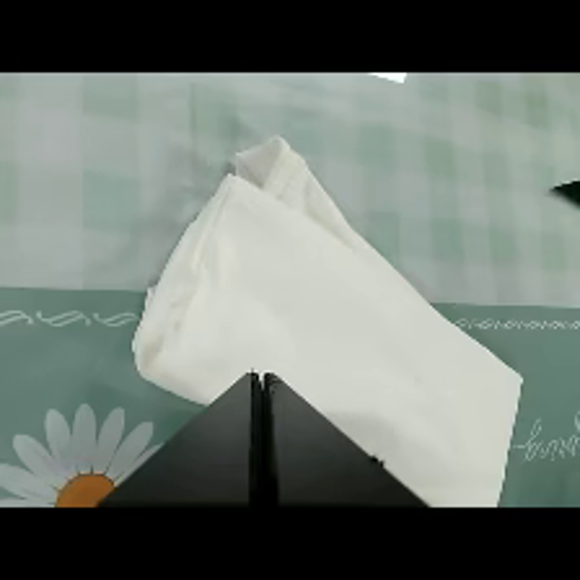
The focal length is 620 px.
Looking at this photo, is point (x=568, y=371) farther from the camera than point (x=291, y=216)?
Yes
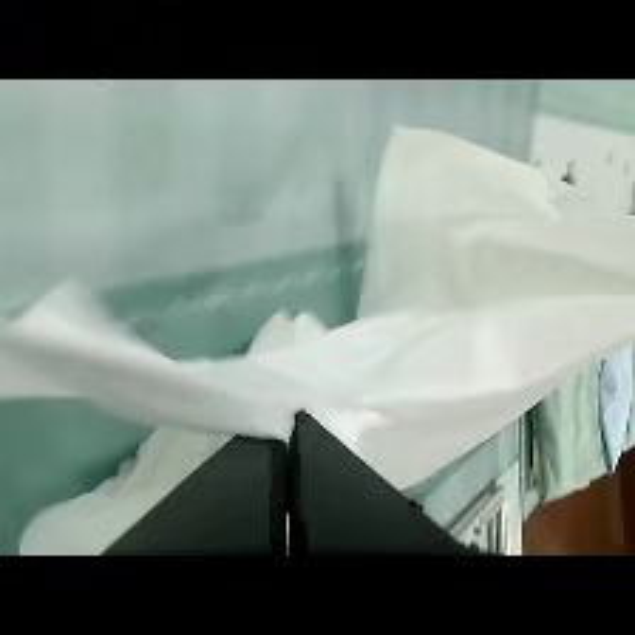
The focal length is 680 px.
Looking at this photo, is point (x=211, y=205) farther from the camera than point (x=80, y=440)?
Yes
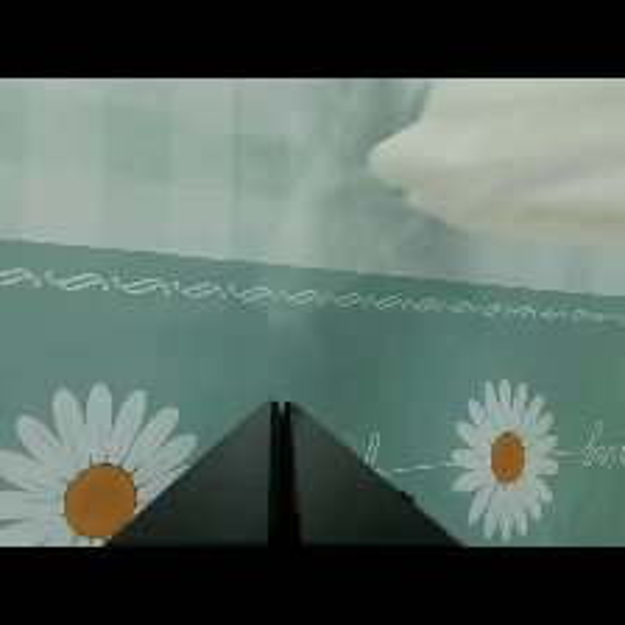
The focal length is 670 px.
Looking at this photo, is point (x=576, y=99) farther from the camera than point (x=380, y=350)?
Yes
